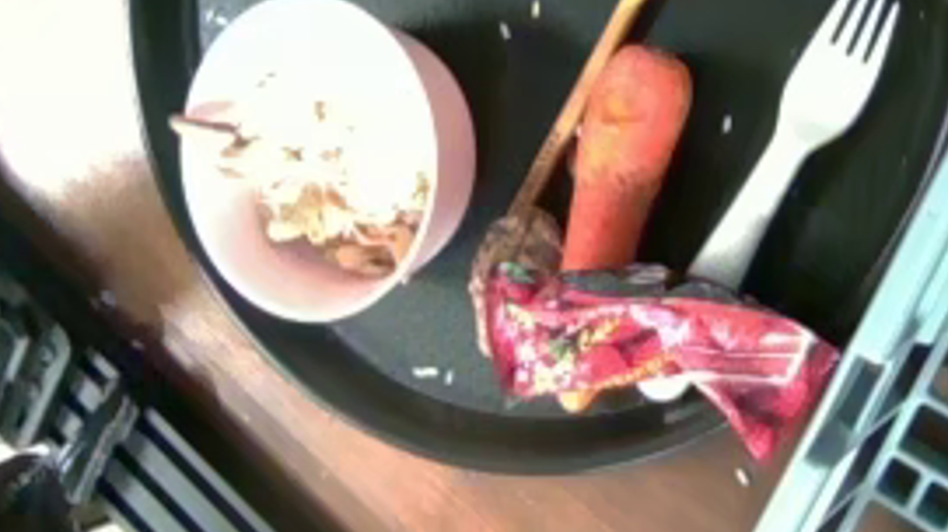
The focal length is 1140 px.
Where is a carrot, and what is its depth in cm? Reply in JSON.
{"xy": [638, 103], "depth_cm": 37.6}
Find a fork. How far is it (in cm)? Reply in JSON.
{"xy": [841, 61], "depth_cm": 37.0}
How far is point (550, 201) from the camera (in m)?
0.423
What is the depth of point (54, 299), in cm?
52.4
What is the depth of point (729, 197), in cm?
39.3
